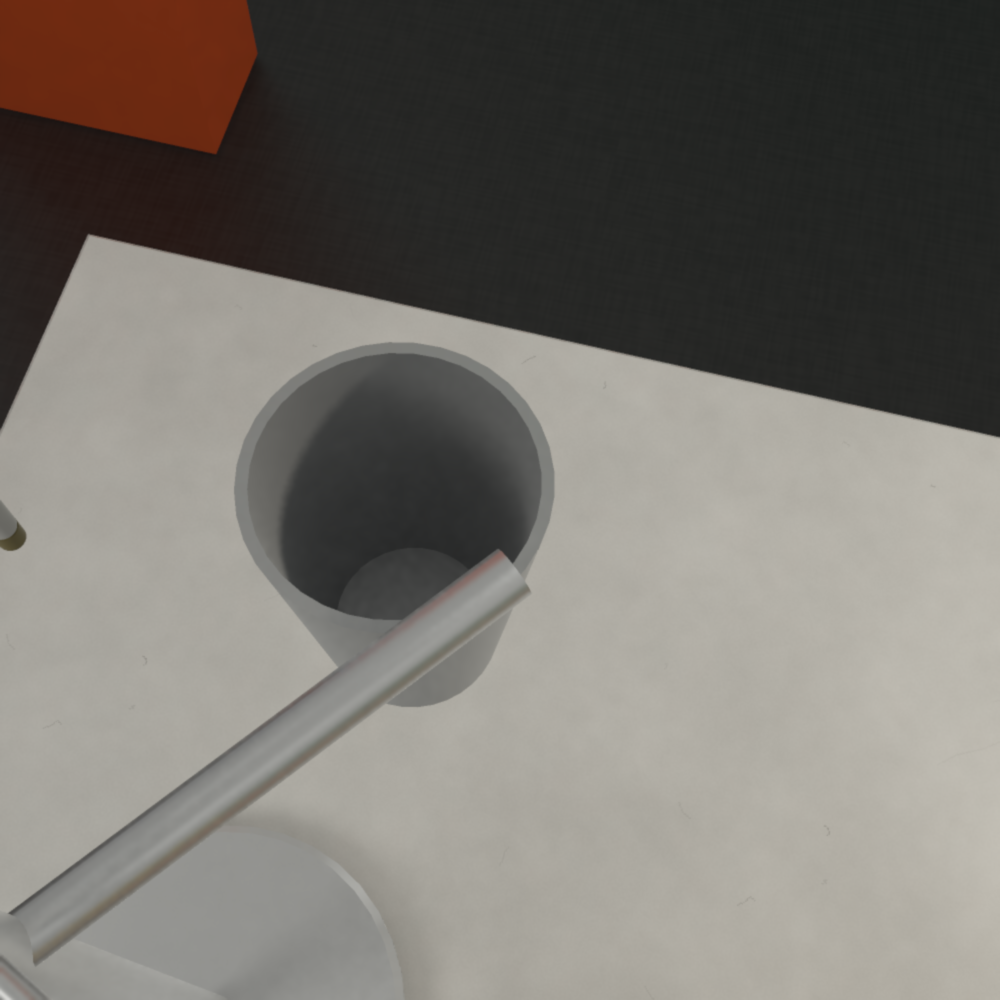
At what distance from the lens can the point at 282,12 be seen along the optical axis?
1.534 m

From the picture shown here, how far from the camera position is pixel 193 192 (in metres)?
1.431

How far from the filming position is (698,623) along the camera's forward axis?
1.875 feet

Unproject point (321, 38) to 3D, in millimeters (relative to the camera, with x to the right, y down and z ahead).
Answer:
(-202, -522, 1519)

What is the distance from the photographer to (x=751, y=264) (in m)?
1.407

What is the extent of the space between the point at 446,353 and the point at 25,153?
1.279 m

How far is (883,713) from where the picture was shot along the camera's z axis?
21.93 inches

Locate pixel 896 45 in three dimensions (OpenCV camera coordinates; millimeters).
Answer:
(451, -517, 1530)

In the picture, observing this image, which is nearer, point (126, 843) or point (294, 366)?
point (126, 843)

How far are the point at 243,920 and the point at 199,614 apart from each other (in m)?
0.130

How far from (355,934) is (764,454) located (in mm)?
271

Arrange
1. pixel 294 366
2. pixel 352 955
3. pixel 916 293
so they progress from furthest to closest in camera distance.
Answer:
pixel 916 293 > pixel 294 366 > pixel 352 955

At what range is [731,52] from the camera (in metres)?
1.522

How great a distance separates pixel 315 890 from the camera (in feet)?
1.676

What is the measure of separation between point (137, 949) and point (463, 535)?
231 millimetres

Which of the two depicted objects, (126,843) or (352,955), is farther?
(352,955)

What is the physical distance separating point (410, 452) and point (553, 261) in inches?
42.37

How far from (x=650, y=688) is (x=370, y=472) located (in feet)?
0.774

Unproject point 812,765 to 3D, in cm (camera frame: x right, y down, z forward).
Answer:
(12.7, 10.8, 54.8)

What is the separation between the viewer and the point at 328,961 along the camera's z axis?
50.1cm

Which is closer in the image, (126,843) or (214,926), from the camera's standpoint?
(126,843)

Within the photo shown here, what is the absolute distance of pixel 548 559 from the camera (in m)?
0.582

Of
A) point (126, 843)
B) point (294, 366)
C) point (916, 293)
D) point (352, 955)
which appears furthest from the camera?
point (916, 293)
